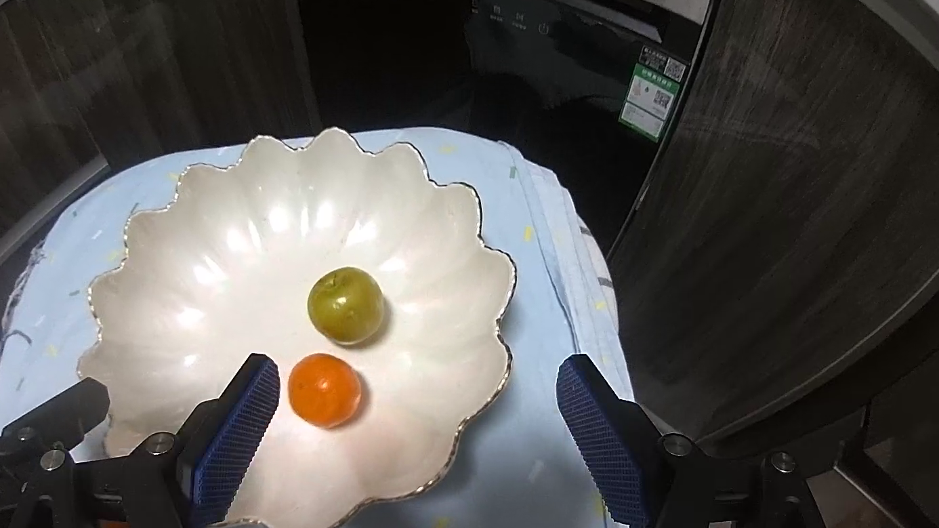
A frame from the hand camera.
Q: Splitting the photo down the middle, which half would be safe to throw away if the part of the white scalloped bowl @ (214, 280) is needed, right or left?
Options: right | left
A: right
Q: Of right or left, which half of the picture lacks the small orange fruit @ (323, 384)?
Options: right | left
A: right
